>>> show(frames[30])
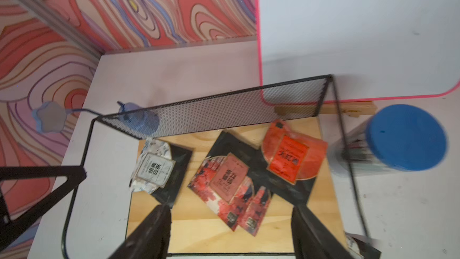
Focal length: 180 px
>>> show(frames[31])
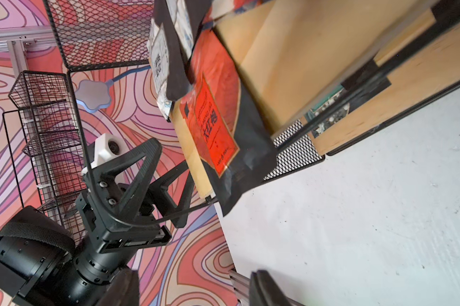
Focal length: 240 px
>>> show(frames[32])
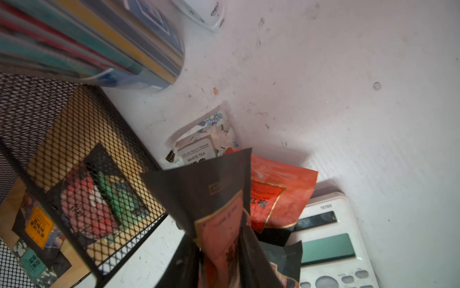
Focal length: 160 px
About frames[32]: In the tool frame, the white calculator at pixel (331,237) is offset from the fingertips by 9 centimetres right, 4 centimetres down and 3 centimetres forward.
